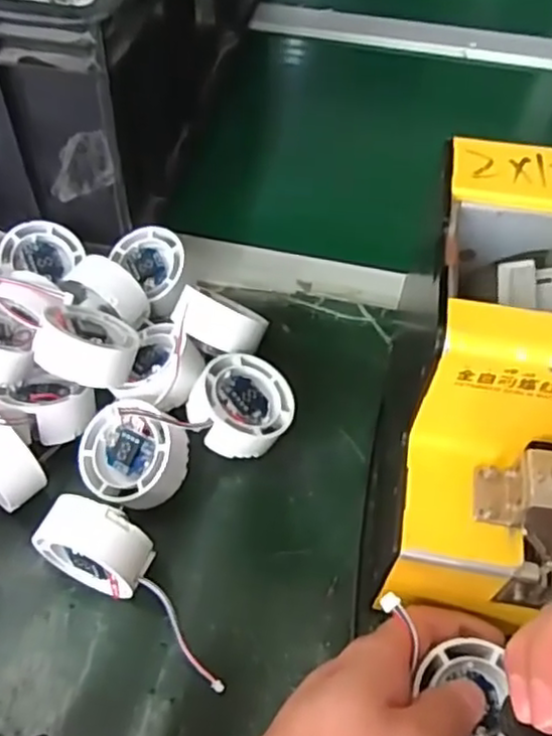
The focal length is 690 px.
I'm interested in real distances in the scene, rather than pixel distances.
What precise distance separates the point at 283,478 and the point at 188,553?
0.219 feet

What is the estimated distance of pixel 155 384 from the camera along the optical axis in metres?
0.366

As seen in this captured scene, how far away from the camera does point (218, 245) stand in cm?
48.2

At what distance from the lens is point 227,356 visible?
37.9cm

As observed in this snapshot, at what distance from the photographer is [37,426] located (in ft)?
1.165

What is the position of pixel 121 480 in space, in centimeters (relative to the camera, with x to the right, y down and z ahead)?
(-8.1, 5.9, 35.1)

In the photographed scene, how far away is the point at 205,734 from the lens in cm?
29.6

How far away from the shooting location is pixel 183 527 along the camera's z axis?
355mm

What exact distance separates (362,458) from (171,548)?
11.8 centimetres

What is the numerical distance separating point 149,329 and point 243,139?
394mm

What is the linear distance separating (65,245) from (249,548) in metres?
0.231

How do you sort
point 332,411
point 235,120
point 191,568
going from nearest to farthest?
point 191,568, point 332,411, point 235,120

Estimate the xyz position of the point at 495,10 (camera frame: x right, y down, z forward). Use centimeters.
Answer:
(30.5, -50.0, 101.1)

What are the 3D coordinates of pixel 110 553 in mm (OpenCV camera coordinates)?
(-74, 83, 299)

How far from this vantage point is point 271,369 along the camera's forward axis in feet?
1.269

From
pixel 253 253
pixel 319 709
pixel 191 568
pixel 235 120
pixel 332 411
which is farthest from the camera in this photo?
pixel 235 120

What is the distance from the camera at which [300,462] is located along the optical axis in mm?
386

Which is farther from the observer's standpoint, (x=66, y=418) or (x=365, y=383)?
(x=365, y=383)

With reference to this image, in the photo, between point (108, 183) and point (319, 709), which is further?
point (108, 183)

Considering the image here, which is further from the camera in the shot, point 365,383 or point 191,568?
point 365,383

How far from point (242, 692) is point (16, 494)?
148mm

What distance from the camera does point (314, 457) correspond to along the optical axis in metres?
0.389

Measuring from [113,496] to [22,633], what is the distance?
7.9 cm
